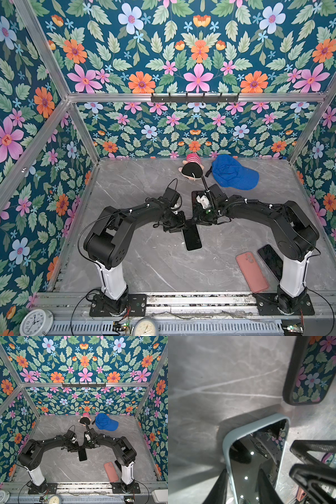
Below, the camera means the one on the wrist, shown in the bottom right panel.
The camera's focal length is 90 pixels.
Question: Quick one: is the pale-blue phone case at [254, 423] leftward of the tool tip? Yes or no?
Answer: No.

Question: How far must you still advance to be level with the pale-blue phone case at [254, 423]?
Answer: Approx. 1.6 cm.

